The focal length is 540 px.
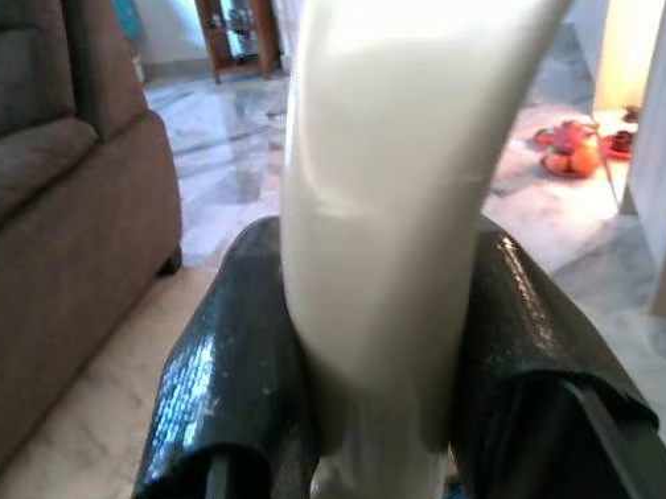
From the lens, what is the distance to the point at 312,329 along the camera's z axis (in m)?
0.066

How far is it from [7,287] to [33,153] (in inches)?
9.60

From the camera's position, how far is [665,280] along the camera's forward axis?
1094mm

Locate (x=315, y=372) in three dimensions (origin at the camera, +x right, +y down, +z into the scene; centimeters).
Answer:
(-0.2, 1.6, 6.8)

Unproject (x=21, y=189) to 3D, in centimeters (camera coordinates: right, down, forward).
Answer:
(-53.9, -10.4, 89.5)

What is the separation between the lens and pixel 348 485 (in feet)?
0.248

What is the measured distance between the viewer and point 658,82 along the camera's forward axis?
1206 millimetres

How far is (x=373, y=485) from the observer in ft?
0.248

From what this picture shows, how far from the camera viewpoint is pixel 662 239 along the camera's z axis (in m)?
1.099

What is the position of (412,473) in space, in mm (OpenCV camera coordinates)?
(11, 32, 77)

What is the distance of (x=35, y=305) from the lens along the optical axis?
3.057ft

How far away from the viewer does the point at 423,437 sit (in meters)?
0.075

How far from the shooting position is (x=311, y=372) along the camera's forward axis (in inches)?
2.67
